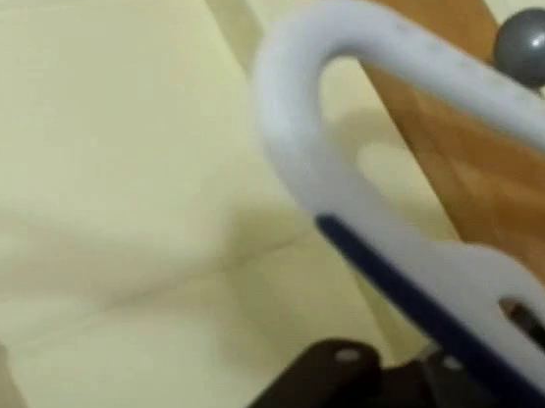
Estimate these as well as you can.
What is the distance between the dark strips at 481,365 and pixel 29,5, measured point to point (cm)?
16.2 cm.
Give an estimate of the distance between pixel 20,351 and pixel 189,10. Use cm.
11.1 cm.
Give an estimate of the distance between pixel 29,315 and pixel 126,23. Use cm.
8.9 cm.
